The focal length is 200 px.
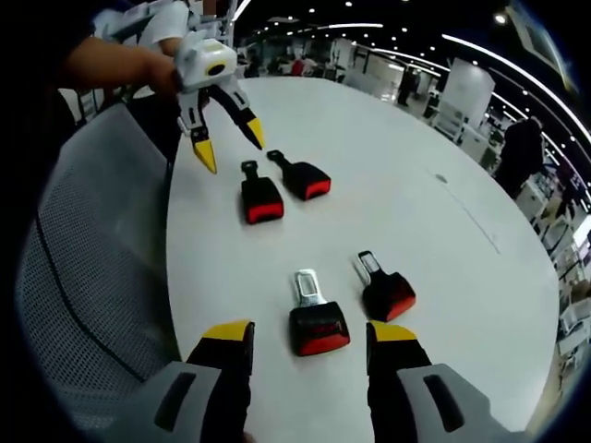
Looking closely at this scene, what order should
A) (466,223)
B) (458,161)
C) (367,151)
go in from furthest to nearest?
1. (458,161)
2. (367,151)
3. (466,223)

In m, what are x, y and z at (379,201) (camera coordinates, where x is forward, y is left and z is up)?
(0.323, -0.135, 0.048)

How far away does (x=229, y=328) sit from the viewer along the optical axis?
0.089m

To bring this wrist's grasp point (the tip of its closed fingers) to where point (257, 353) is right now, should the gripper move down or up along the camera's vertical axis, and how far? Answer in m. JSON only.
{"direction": "down", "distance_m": 0.060}

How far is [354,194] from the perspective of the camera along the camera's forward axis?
0.326 m

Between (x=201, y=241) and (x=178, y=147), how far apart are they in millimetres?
323

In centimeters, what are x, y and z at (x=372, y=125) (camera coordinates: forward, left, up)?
(60.4, -25.5, 37.6)

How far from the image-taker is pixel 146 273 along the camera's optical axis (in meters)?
0.186

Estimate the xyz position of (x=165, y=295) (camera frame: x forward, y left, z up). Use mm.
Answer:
(188, 166, -81)

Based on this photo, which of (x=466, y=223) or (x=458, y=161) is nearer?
(x=466, y=223)

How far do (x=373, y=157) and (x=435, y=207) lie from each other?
18.7 cm

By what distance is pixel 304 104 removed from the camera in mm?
662

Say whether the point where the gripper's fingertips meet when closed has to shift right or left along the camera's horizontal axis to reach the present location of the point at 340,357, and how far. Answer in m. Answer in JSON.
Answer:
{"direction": "right", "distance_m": 0.035}

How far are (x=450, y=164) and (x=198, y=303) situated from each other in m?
0.786

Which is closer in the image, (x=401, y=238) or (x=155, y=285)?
(x=155, y=285)

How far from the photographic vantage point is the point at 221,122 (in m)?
0.493

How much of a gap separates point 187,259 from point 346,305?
0.199m

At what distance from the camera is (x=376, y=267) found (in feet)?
0.727

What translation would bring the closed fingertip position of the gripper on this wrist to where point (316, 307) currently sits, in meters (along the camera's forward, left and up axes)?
(0.047, -0.010, -0.012)

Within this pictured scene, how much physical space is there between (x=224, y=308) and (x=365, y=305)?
15.6 cm

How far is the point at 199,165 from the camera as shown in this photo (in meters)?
0.340

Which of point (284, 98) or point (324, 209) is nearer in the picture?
point (324, 209)

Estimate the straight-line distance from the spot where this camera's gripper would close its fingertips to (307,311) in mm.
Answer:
47

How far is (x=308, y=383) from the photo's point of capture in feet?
0.483

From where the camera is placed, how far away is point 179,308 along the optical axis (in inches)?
6.91

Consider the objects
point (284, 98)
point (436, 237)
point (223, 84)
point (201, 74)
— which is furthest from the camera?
point (284, 98)

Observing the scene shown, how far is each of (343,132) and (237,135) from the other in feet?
0.949
